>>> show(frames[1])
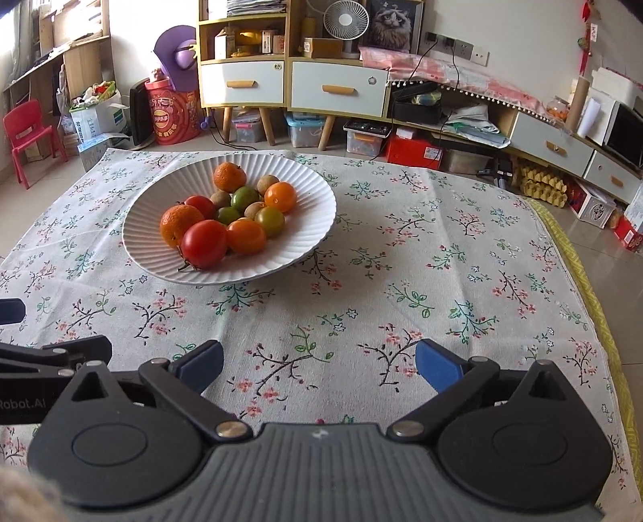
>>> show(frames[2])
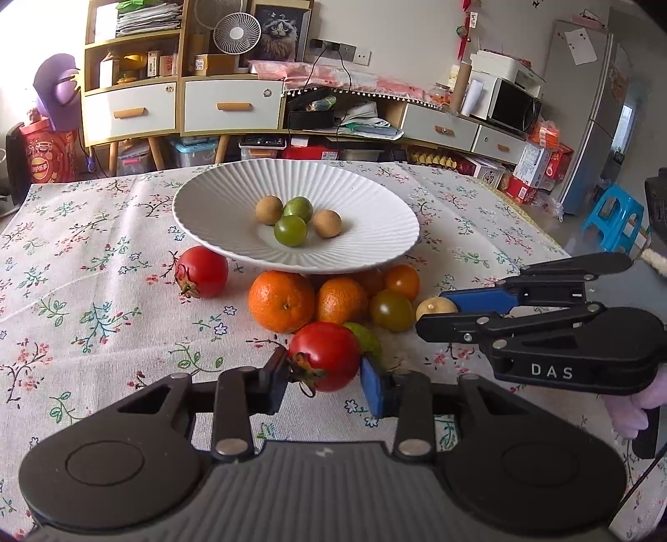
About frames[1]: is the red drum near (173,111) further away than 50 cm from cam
Yes.
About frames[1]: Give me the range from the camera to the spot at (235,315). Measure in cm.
23.2 cm.
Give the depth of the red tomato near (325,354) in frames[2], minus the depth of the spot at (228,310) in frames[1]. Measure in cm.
-9.5 cm.
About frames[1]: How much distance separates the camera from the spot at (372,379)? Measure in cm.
20.0 cm.
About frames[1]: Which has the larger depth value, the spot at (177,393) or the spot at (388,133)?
The spot at (388,133).
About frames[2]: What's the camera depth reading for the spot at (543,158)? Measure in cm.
143.0 cm.
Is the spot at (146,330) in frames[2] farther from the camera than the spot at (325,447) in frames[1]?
Yes.
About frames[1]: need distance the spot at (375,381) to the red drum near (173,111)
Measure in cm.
144.6 cm.
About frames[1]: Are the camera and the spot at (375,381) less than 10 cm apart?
No.
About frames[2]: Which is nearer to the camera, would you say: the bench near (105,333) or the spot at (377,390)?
The spot at (377,390).
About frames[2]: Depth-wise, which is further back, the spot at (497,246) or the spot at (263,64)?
The spot at (263,64).
